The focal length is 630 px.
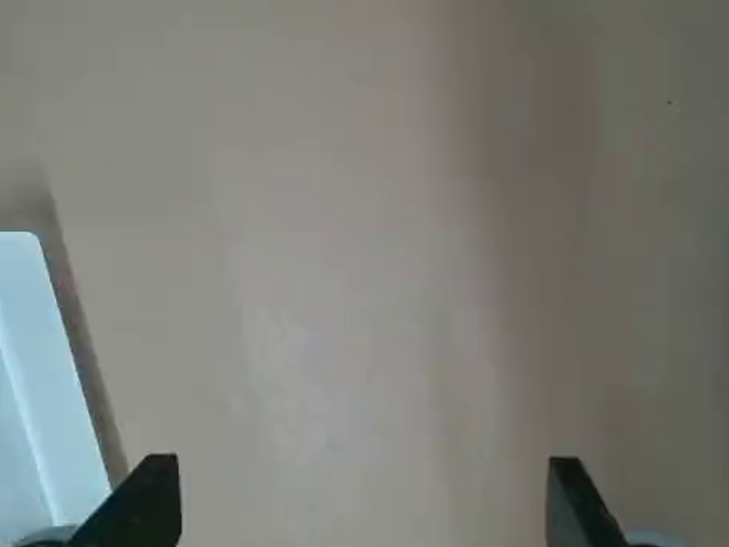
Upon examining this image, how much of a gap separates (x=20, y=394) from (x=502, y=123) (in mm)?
476

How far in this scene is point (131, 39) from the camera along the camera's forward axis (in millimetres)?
579

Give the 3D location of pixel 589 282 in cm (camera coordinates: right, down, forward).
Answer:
(21.1, 0.8, 57.4)

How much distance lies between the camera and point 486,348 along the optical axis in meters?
0.590

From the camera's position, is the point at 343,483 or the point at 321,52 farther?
the point at 343,483

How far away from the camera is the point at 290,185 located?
58.5cm

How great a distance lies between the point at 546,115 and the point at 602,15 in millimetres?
100

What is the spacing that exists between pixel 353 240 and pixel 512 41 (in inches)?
9.11

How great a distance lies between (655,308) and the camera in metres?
0.571

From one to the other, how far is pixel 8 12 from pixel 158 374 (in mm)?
363

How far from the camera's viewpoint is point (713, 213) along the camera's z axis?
21.83 inches

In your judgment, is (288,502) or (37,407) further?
(288,502)

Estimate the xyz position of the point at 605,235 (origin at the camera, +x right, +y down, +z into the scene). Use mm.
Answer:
(224, -35, 566)

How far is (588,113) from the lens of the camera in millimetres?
553

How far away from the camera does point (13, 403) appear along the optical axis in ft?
2.074

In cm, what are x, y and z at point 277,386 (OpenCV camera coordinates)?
(-8.3, 11.0, 61.2)

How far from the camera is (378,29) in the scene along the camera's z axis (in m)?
0.559

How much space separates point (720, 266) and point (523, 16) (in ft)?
0.959

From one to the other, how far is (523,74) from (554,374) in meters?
0.280

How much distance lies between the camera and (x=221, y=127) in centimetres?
58.3
